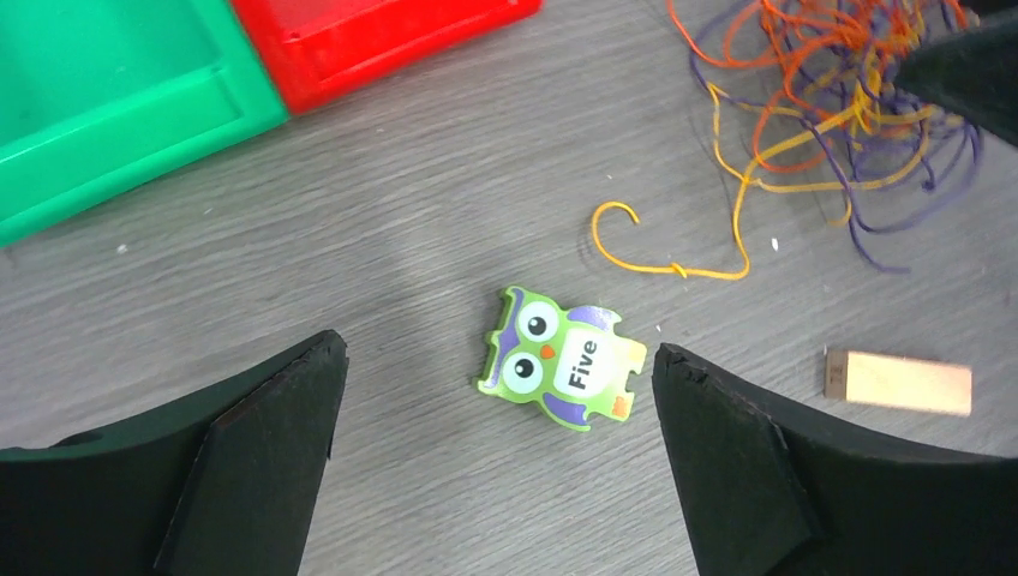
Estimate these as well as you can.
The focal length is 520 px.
I'd like to know the width of the small wooden block. Report lengths in centimetres.
Answer: 2.7 cm
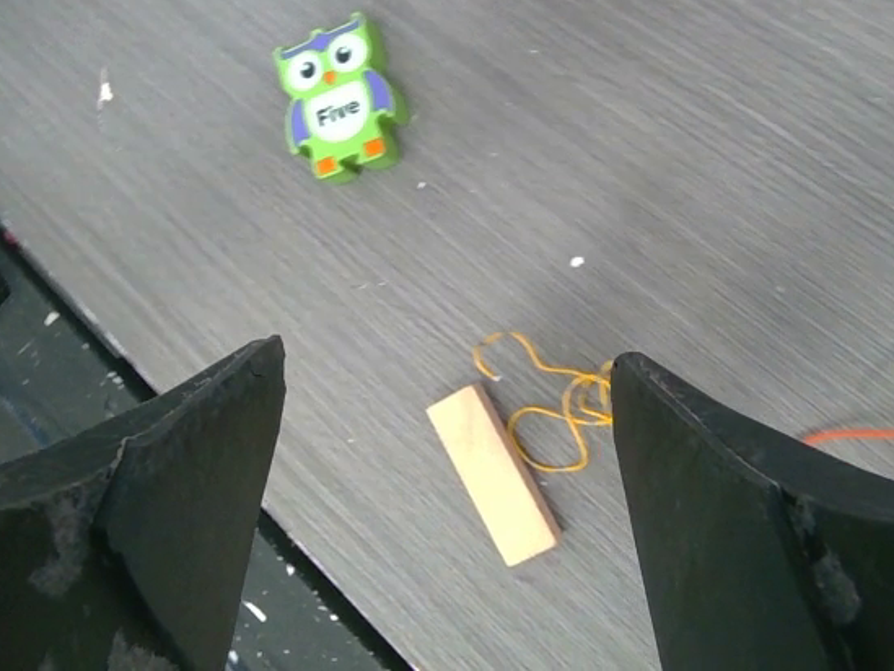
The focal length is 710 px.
I'd like to know the width of the block. Report lengths in centimetres.
Answer: 2.7 cm
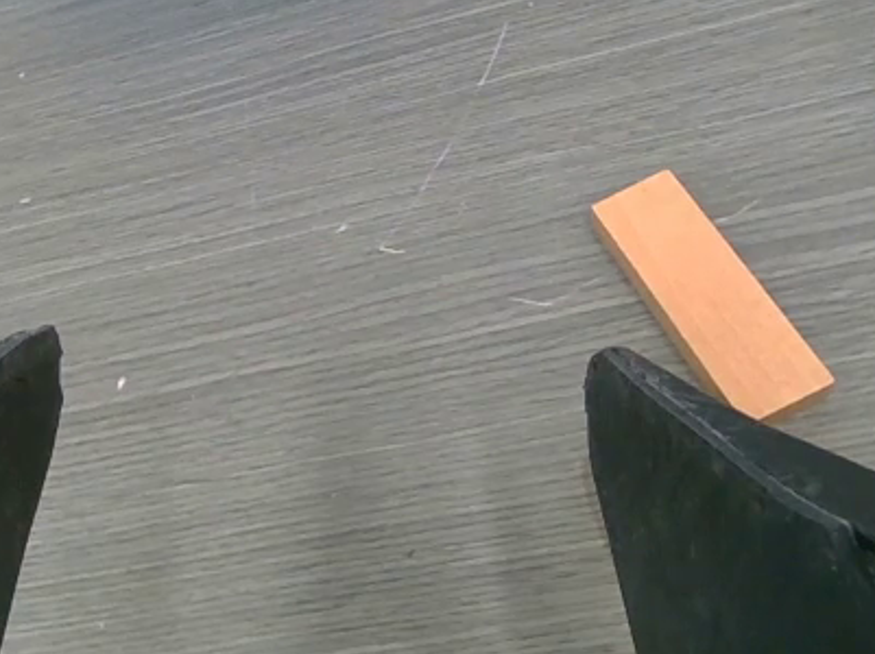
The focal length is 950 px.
I'd like to know the width of the orange block. Report lengths in centimetres.
Answer: 2.8 cm
